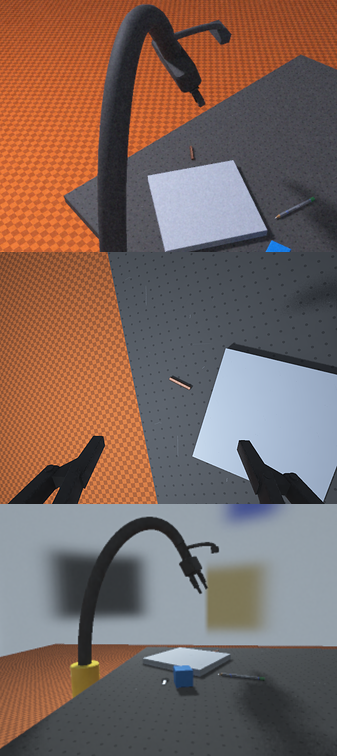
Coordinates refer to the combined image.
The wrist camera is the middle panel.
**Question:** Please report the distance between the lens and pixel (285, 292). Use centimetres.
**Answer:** 35.1 centimetres

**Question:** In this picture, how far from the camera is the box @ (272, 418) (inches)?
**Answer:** 13.3 inches

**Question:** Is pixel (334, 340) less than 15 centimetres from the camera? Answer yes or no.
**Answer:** no

